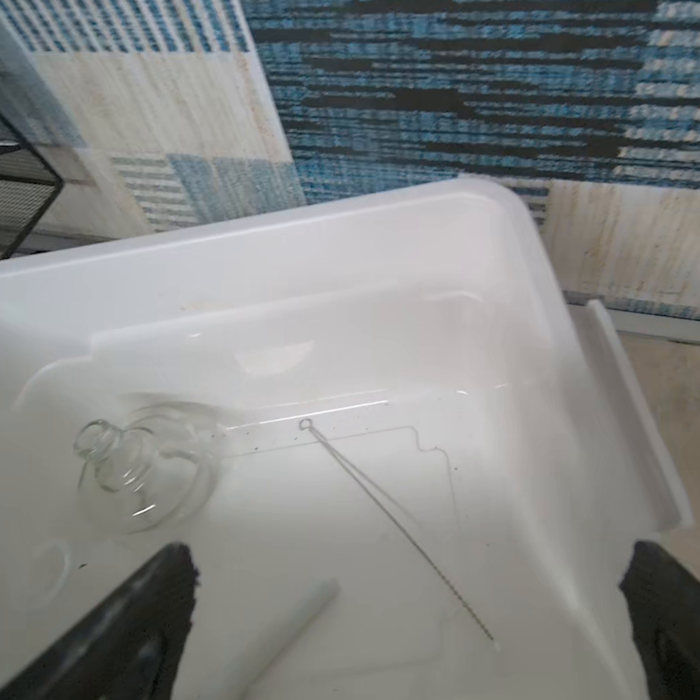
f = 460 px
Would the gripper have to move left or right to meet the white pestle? left
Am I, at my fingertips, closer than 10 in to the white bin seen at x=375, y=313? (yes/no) yes
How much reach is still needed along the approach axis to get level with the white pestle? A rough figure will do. about 3 in
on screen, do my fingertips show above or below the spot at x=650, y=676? above
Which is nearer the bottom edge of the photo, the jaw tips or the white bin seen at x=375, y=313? the jaw tips
